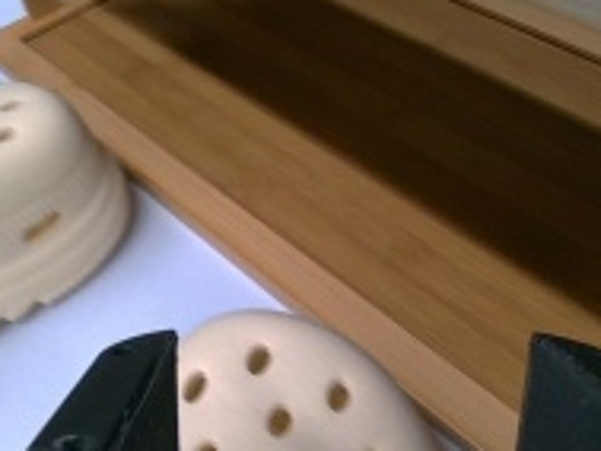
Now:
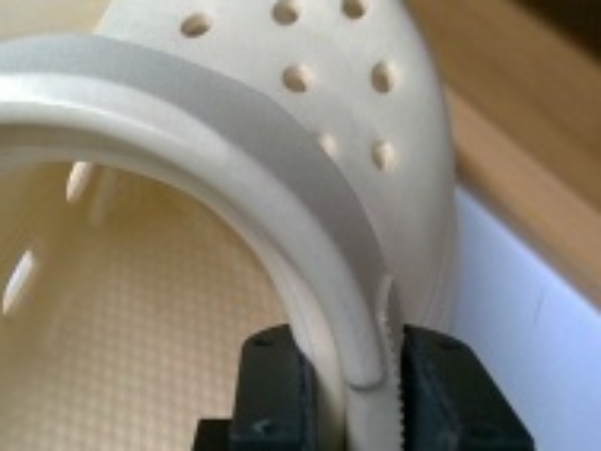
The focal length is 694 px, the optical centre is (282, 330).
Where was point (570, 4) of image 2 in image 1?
[377, 146]
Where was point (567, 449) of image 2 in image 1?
out of view
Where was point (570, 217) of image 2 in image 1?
[368, 323]
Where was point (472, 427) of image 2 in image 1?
on the gripper
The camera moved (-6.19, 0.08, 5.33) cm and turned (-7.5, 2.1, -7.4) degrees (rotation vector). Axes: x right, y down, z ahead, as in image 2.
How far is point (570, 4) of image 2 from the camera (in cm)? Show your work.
Same point in image 1: (377, 146)
Lens distortion: small
With the camera's turn undone = (377, 146) rotated by (7.5, -2.1, 7.4) degrees = (385, 59)
Parallax in x = 385 − 570 = -185 px
Pixels from centre = 385 − 282 = 103 px
Depth = (focal length × move right − pixels from centre × move ahead) ÷ parallax = (694 × (-6.19) − 103 × 5.33) ÷ (-185) = (-4295.86 − 548.99) ÷ (-185) = -4844.85 ÷ (-185) = 26.2 cm
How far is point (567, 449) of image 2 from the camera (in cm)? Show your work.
Same point in image 1: out of view, so can't triangulate
Estimated depth ≈ 18.3 cm
